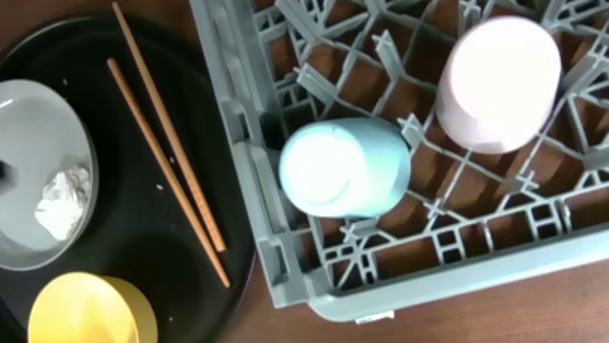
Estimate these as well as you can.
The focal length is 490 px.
excess range of the surface at 62,97 relative to the surface at 309,258	11 centimetres
farther from viewpoint the surface at 137,304 vs the surface at 375,145	the surface at 137,304
direct distance the surface at 315,170–the surface at 451,18	17 centimetres
